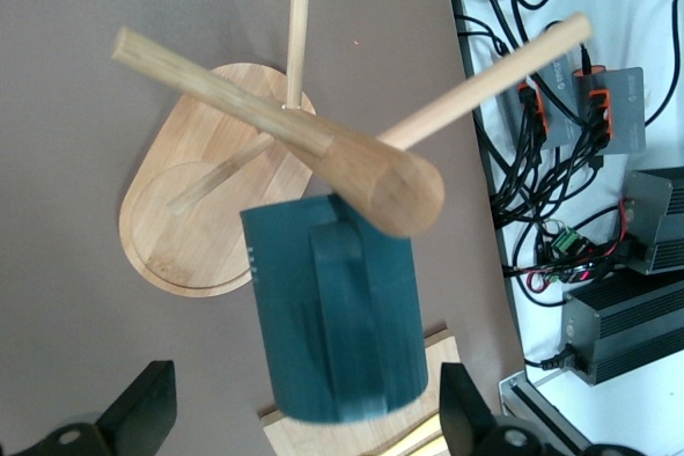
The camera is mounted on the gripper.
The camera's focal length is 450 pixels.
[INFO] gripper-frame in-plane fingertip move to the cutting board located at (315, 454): 1.4cm left, 24.0cm down
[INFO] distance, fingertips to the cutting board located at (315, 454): 41.0cm
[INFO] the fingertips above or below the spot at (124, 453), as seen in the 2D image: above
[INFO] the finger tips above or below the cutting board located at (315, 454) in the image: above
